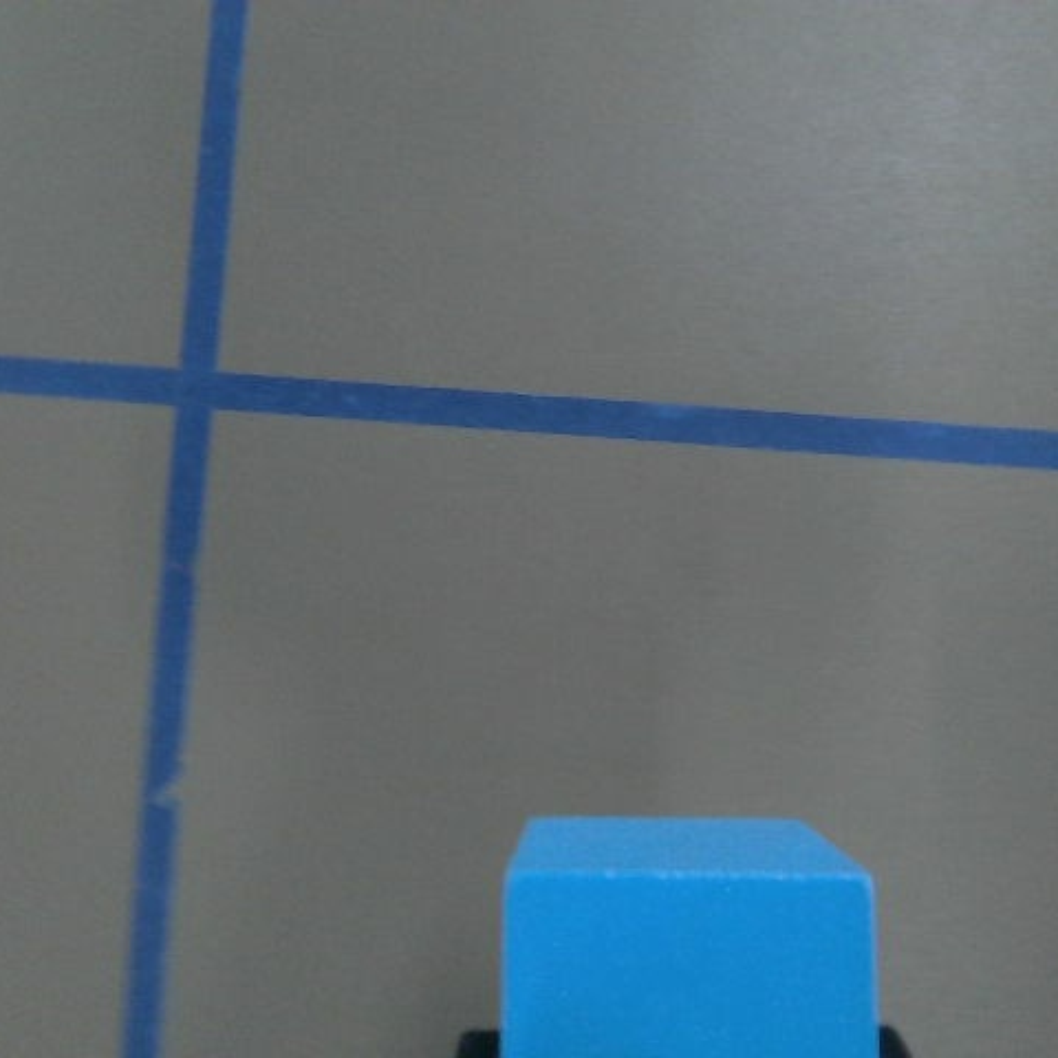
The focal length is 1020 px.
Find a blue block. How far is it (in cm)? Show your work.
Pixel: (691, 926)
Endpoints: (503, 937), (876, 937)
Span in the image = 876 - 503 = 373 px
True span ≈ 5.1 cm
Distance from the camera = focal length * true span / span in the image = 1020 * 5.1 / 373 = 13.9 cm
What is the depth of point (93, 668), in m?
0.262
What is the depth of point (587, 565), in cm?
26.0
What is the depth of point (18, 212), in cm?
27.3
